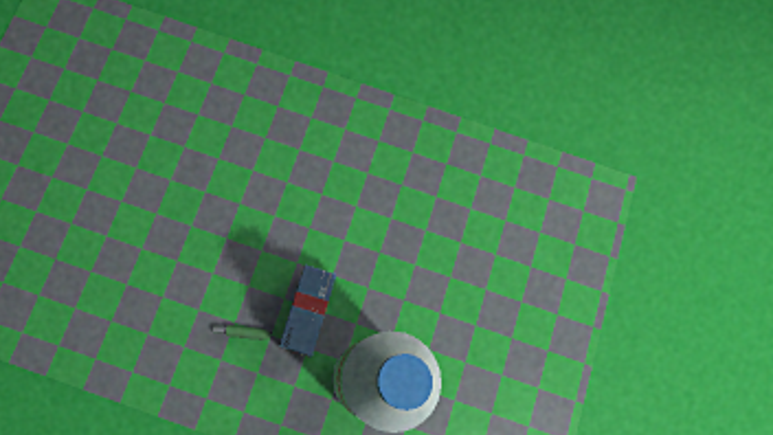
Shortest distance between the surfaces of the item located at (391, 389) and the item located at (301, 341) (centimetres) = 2.0
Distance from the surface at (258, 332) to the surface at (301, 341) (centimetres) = 4.0
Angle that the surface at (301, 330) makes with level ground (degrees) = 0
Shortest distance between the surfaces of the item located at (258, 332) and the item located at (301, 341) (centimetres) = 0.9
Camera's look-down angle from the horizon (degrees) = 76
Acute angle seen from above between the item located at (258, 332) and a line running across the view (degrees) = 5
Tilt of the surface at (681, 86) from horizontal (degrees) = 0
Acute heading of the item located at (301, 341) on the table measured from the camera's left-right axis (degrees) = 74
